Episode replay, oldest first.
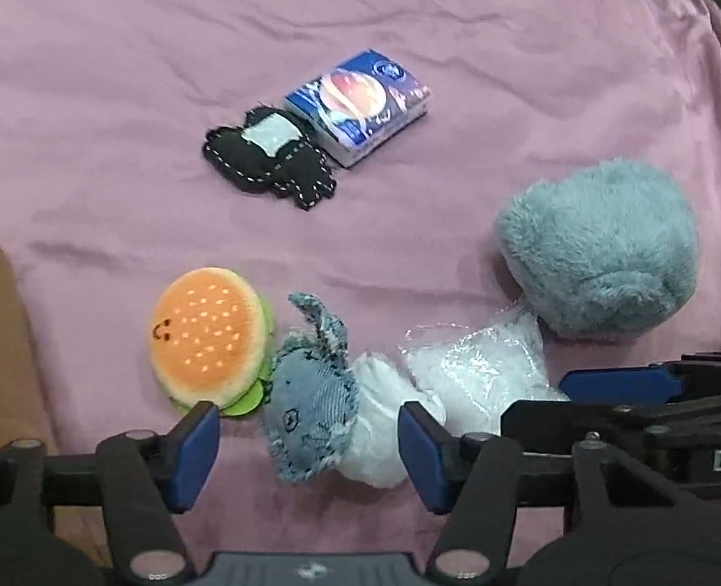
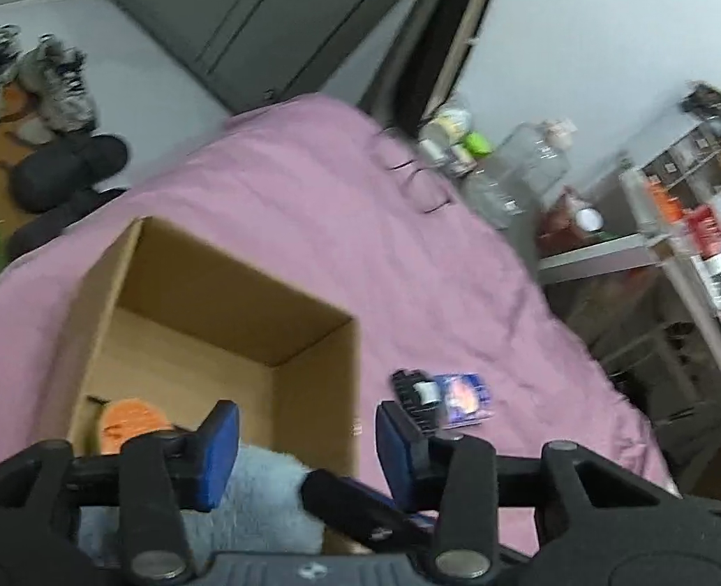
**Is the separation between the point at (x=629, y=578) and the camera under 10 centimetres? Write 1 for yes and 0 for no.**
1

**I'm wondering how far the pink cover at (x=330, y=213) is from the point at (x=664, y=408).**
About 117.3 centimetres apart.

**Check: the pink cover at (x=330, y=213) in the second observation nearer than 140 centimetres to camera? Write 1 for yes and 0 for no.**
1

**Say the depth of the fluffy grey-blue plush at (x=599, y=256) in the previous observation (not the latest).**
I'd estimate 19.1 centimetres.

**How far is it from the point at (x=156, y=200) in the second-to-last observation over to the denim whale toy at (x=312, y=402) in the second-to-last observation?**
They're about 13.9 centimetres apart.

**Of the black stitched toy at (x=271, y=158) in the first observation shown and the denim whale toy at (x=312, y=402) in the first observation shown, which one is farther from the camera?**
The black stitched toy is the farther one.

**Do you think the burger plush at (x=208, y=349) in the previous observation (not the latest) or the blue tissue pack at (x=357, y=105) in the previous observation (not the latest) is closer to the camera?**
The burger plush is closer.

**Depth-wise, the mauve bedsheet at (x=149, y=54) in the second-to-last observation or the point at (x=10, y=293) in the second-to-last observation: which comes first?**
Should be the point at (x=10, y=293) in the second-to-last observation.

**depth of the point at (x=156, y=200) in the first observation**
Depth: 24.9 centimetres.

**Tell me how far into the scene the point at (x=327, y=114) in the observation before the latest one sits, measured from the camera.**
The depth is 27.2 centimetres.

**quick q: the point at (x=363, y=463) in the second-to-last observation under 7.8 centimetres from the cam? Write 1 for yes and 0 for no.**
0

